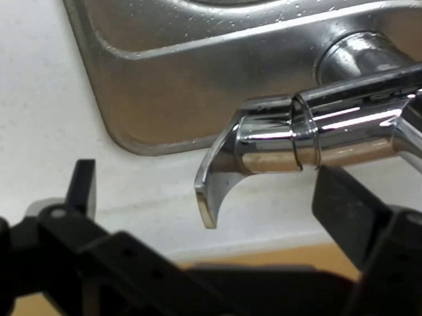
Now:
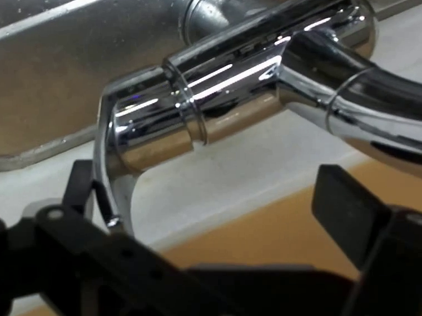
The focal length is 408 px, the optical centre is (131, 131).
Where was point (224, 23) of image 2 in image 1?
[356, 72]
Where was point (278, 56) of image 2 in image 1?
[398, 109]
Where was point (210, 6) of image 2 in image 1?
[346, 55]
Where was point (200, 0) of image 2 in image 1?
[338, 48]
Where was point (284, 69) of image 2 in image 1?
[402, 122]
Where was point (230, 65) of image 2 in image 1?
[357, 108]
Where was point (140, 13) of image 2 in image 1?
[282, 50]
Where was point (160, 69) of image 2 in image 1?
[290, 100]
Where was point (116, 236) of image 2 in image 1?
on the gripper
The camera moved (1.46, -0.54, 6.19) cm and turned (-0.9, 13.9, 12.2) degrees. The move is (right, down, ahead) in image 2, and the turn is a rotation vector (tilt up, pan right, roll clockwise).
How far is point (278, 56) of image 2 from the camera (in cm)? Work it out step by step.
In image 1: (398, 109)
Lens distortion: small
Without the rotation = (398, 109) rotated by (0.9, -13.9, -12.2) degrees = (265, 65)
Shift in x = 265 - 278 = -13 px
Pixels from centre = 265 - 131 = 134 px
Depth = (focal length * move right - pixels from centre * move ahead) / shift = (408 * 1.46 - 134 * 6.19) / (-13) = (595.68 - 829.46) / (-13) = -233.78 / (-13) = 18.0 cm
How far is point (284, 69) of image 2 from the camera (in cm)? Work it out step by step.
In image 1: (402, 122)
Lens distortion: small
Without the rotation = (402, 122) rotated by (0.9, -13.9, -12.2) degrees = (270, 76)
Shift in x = 270 - 284 = -14 px
Pixels from centre = 270 - 131 = 139 px
Depth = (focal length * move right - pixels from centre * move ahead) / shift = (408 * 1.46 - 139 * 6.19) / (-14) = (595.68 - 860.41) / (-14) = -264.73 / (-14) = 18.9 cm
